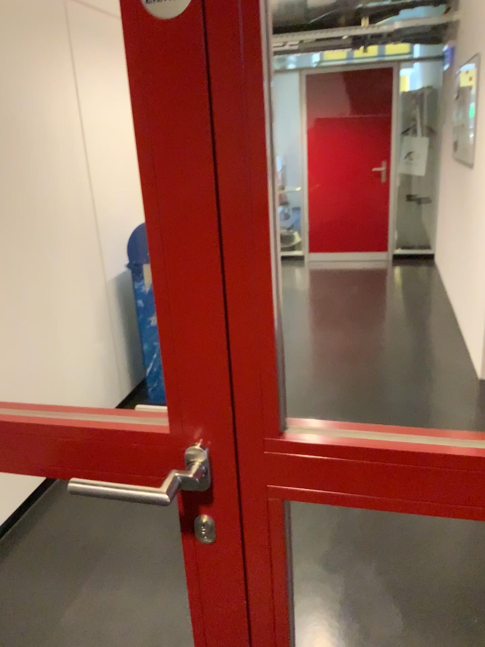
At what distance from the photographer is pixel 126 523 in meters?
2.22

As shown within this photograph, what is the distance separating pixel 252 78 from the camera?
56 cm

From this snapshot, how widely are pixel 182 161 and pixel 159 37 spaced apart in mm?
125

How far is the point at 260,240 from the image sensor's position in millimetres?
605

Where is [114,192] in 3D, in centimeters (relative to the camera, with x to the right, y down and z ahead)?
(-72, -72, 300)

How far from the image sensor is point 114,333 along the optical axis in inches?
121

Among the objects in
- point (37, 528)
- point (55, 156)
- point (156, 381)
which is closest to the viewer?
point (37, 528)

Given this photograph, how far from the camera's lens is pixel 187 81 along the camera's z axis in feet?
1.87

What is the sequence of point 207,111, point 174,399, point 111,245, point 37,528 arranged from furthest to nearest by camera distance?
point 111,245, point 37,528, point 174,399, point 207,111

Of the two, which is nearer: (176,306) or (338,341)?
(176,306)

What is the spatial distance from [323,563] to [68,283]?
5.49 feet

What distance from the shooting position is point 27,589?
75.7 inches

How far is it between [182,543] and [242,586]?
106mm

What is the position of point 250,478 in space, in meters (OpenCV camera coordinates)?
(0.01, 0.21, 0.72)

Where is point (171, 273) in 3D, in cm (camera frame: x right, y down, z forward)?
(-9, -6, 65)

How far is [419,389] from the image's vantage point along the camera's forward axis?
1522 millimetres

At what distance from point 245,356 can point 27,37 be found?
2.20 m

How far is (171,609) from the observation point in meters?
1.80

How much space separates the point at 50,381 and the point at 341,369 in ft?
4.86

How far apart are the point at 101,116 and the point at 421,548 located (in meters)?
2.53

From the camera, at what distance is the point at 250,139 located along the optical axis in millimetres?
577

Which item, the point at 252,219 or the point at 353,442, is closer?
the point at 252,219
